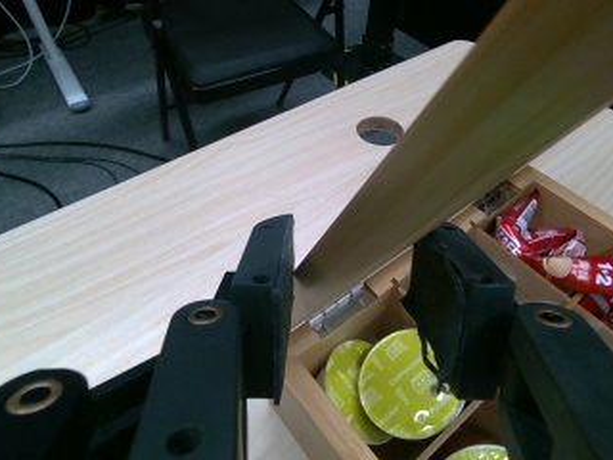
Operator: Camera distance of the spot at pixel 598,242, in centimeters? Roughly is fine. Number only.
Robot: 26
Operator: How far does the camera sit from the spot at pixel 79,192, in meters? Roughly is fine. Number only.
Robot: 1.23
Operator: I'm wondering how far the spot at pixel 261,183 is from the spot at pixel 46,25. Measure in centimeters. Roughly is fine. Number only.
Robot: 165
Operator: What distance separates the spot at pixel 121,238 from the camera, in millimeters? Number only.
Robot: 335
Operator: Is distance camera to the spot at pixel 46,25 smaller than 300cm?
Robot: yes
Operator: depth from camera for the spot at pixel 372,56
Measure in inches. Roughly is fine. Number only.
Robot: 62
